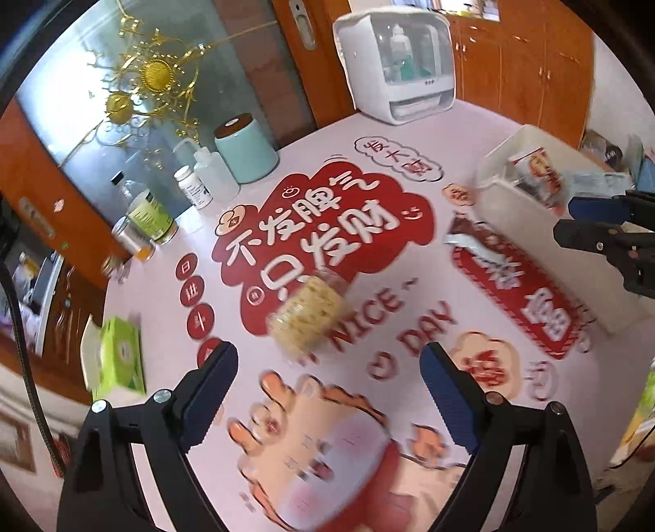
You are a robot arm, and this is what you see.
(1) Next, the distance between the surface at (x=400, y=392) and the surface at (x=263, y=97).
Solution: 65.5 centimeters
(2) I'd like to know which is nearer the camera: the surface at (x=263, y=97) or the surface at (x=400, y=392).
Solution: the surface at (x=400, y=392)
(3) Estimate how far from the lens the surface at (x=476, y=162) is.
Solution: 37.4 centimeters
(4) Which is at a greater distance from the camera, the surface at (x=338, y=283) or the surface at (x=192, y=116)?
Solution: the surface at (x=192, y=116)
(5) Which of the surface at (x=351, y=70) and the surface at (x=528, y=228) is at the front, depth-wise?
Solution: the surface at (x=528, y=228)
